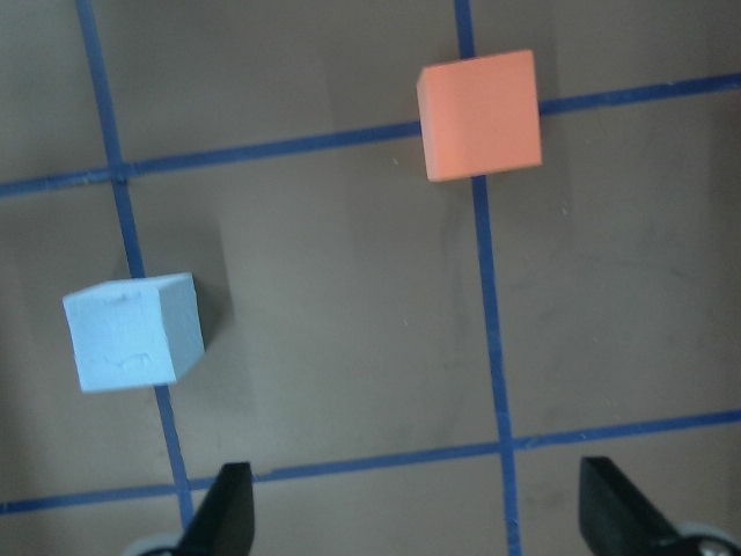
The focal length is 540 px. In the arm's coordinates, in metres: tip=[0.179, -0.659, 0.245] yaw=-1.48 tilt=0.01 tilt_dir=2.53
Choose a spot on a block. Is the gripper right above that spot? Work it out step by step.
Block: at (134, 329)
Where the gripper would land: (392, 315)
Offset right in the image ≈ -0.167 m
Offset up in the image ≈ 0.006 m (measured in the arm's xy plane; from this camera angle, the point appears below the landing spot)
Image right, in the arm's axes = (cos(yaw), sin(yaw)) = (cos(-1.48), sin(-1.48)) = (0.091, -0.996)
Image up, in the arm's axes = (-sin(yaw), cos(yaw)) = (0.996, 0.091)
Move = offset right × image right + offset up × image up = -0.167 × (0.091, -0.996) + 0.006 × (0.996, 0.091) = (-0.009, 0.167) m
Target = tip + move = (0.179, -0.659) + (-0.009, 0.167) = (0.170, -0.492) m
Distance to move = √((-0.009)² + 0.167²) = 0.167 m
Lined up (within 0.02 m)? 0.167 ≥ 0.02, so no
